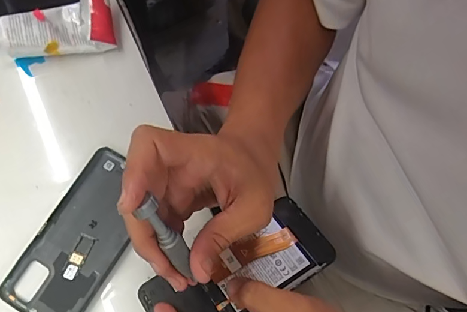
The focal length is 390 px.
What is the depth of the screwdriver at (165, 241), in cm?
25.4
